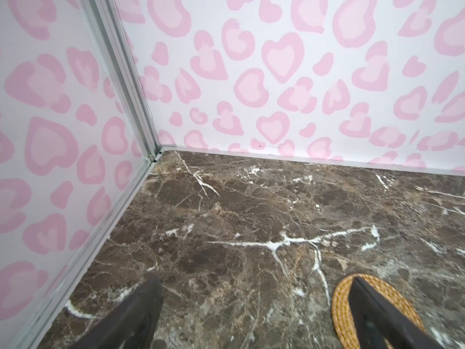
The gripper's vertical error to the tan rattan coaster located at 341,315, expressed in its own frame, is 16.1 centimeters down.
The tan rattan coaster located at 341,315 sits 20.8 centimeters from the gripper's fingertips.
